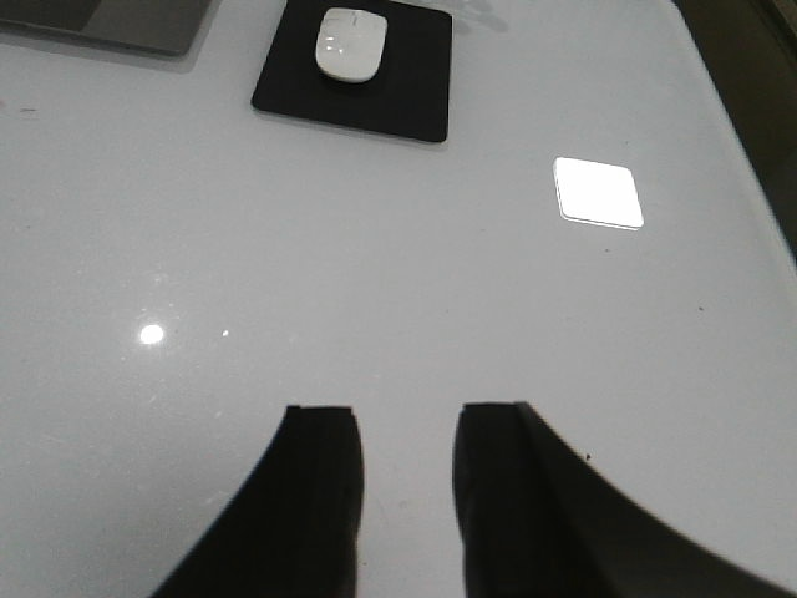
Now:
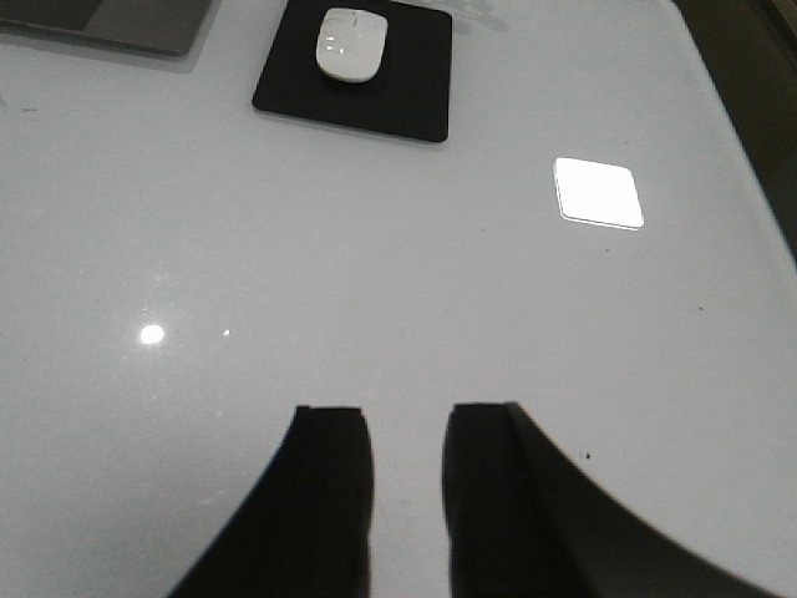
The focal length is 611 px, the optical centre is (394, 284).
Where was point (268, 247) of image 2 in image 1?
[267, 247]
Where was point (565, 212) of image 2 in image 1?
[566, 212]
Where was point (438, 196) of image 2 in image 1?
[438, 196]
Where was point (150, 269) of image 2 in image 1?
[149, 270]
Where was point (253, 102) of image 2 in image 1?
[252, 102]
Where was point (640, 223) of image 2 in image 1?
[640, 223]
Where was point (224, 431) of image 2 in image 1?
[224, 432]
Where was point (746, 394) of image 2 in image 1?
[747, 394]
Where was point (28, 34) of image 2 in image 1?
[27, 34]
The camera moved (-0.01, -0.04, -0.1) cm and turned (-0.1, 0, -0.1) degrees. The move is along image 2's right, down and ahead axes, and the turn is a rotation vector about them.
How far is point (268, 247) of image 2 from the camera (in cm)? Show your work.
Match in image 1: (267, 247)
Lens distortion: small
With the camera's turn undone = (267, 247) rotated by (0.1, 0, 0.1) degrees = (267, 246)
Shift in x = 267 - 268 = -1 px, too small to triangulate
Depth by eye ≈ 42.0 cm
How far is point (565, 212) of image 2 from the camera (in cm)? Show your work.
Match in image 1: (566, 212)
Lens distortion: small
With the camera's turn undone = (566, 212) rotated by (0.1, 0, 0.1) degrees = (566, 211)
Shift in x = 566 - 565 = 1 px, too small to triangulate
Depth by eye ≈ 49.0 cm
